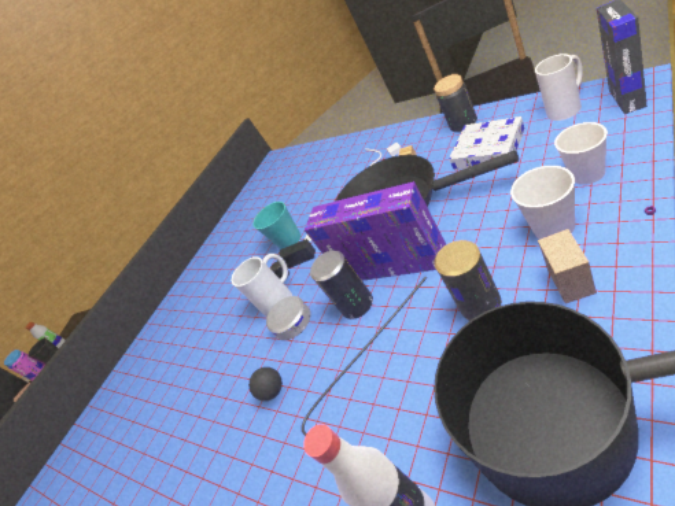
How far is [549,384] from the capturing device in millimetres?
585

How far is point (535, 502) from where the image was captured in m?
0.488

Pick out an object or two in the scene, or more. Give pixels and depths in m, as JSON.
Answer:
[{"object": "cup", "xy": [543, 192], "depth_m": 0.744}, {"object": "box", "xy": [379, 232], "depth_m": 0.776}, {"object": "pot", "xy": [559, 399], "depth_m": 0.567}]

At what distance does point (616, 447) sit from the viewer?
428 mm

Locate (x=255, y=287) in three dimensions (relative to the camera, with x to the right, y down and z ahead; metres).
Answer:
(-0.157, 0.065, 0.893)

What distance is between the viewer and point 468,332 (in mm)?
577

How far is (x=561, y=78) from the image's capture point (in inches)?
33.63

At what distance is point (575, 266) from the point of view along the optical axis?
23.62 inches

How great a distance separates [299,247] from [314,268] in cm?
22.6

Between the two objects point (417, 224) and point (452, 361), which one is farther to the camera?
point (417, 224)

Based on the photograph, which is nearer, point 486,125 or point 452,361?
point 452,361

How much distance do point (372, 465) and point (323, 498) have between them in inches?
8.84

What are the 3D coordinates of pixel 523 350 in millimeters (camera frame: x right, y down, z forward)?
(250, 131, 618)

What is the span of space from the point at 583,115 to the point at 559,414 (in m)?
0.614

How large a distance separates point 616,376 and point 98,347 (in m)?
1.046

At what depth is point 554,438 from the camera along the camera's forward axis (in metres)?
0.542

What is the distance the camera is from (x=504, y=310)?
566 mm
